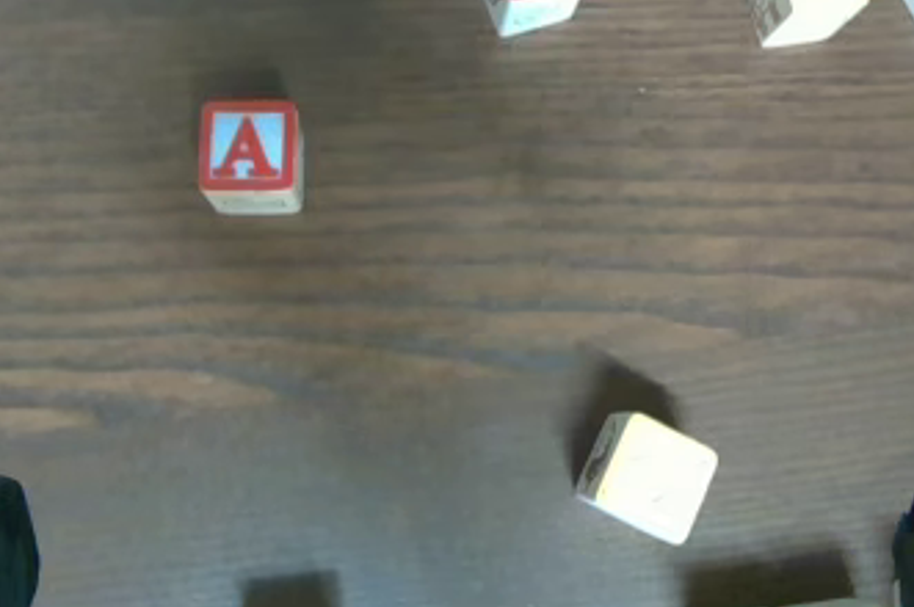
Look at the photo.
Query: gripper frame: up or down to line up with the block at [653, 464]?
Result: Down.
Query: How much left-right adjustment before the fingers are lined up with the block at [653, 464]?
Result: Right: 5.9 centimetres.
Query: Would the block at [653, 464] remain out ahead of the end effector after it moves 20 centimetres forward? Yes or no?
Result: No.
